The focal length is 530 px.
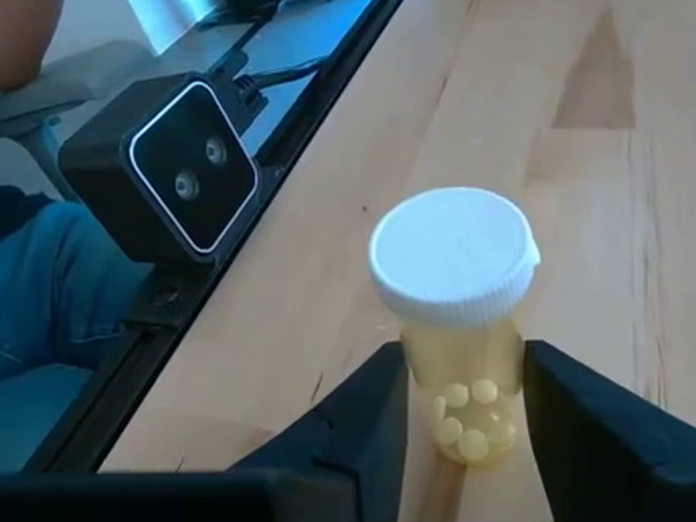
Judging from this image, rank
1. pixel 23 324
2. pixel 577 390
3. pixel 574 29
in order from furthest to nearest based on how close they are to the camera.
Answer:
pixel 23 324 → pixel 574 29 → pixel 577 390

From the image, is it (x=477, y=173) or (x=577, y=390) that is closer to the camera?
(x=577, y=390)

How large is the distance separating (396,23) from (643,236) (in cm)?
21.5

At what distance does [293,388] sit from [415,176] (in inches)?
3.70

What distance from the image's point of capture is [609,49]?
0.229 meters

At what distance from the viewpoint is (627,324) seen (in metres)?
0.129

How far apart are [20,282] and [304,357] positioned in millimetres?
452

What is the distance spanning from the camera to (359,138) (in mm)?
227

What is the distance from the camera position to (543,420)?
8.7 centimetres

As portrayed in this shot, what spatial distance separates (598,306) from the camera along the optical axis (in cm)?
13.5

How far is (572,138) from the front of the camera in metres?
0.190

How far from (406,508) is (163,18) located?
3.109 m

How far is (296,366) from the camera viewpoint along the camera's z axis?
150 millimetres

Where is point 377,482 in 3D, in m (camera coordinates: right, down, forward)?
(0.004, 0.029, 0.068)

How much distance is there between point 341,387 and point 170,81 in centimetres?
13.0

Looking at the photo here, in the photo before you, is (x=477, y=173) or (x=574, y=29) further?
(x=574, y=29)

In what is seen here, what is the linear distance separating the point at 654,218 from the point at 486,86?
109mm

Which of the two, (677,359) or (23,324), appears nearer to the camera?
(677,359)

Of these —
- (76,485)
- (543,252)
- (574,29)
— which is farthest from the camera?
(574,29)

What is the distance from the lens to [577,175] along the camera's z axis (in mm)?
175

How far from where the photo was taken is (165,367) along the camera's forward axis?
16.7 centimetres

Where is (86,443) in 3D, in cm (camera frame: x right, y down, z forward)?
(-7.0, 5.0, 15.2)

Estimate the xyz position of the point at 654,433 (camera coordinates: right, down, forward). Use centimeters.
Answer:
(3.9, 2.2, 6.1)
